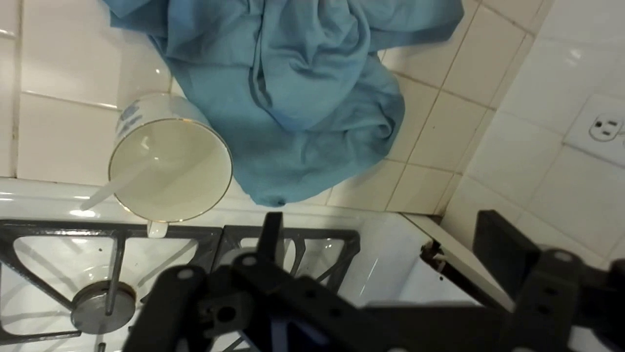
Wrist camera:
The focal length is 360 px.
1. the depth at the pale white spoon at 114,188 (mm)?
259 millimetres
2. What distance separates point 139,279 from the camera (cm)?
46.1 centimetres
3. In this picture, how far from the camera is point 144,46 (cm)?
31.5 centimetres
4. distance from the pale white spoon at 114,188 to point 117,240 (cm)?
15.6 centimetres
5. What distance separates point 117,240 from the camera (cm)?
38.6 centimetres
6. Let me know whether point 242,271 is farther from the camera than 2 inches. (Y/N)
Y
